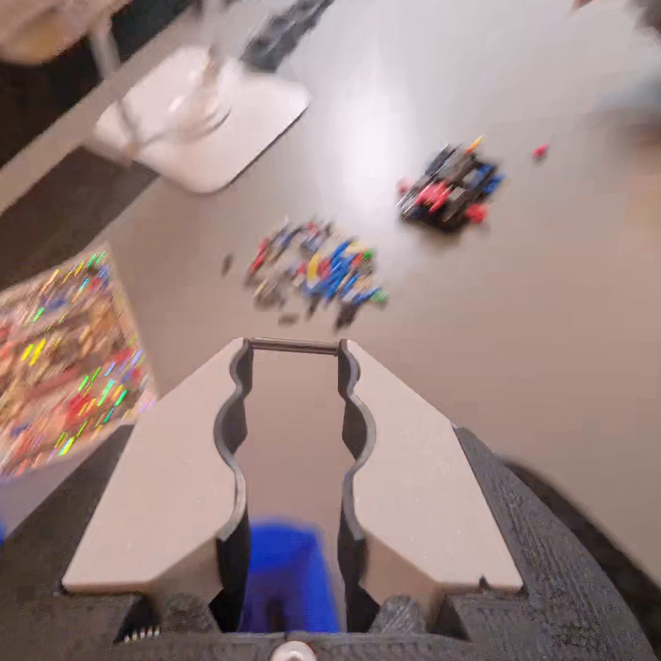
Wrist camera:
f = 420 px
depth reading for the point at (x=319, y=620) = 204 mm.
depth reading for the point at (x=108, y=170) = 488 mm.
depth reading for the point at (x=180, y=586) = 58 mm.
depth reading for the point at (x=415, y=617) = 55 mm.
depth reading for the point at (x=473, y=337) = 340 mm.
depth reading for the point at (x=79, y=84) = 1761 mm.
